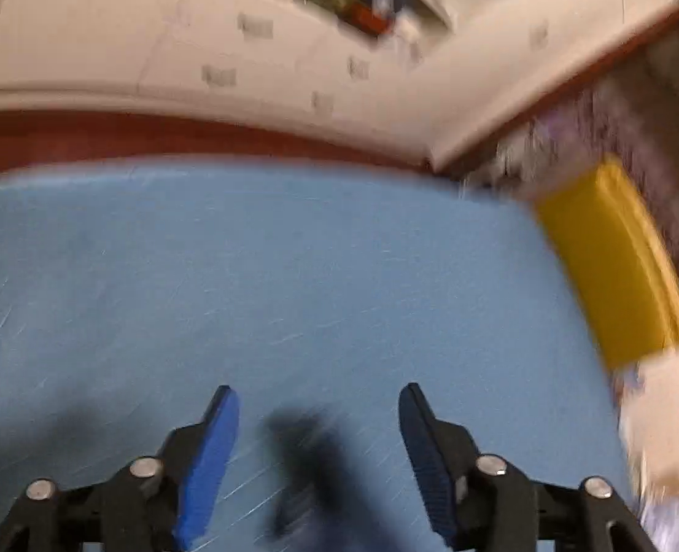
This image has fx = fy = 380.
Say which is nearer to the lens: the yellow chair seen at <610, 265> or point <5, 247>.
point <5, 247>

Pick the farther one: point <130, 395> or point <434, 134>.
point <434, 134>

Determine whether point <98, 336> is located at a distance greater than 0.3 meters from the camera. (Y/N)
N

